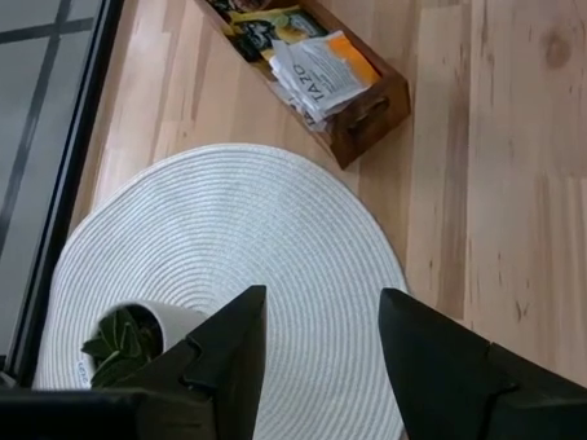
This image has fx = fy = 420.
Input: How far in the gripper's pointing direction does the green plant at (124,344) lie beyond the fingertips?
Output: 160 millimetres
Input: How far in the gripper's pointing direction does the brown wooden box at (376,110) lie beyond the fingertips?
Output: 250 millimetres
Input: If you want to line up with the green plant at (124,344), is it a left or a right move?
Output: left
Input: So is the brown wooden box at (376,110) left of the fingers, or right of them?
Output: right
